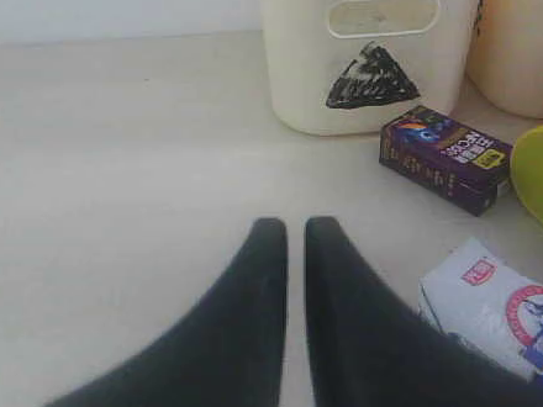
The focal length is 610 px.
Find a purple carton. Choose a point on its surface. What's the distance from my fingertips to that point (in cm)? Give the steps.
Where the fingertips would meet: at (305, 282), depth ≈ 12.0 cm
Purple carton: at (449, 157), depth ≈ 40.0 cm
Forward = object depth − fingertip depth = 40.0 − 12.0 = 28.0 cm
Right of the fingertips ≈ 9.9 cm
Down from the fingertips ≈ -0.8 cm
Total distance = √(forward² + right² + down²) = √(28.0² + 9.9² + (-0.8)²) = 29.7 cm
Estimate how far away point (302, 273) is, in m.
0.110
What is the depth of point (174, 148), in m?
0.479
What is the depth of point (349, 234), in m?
0.386
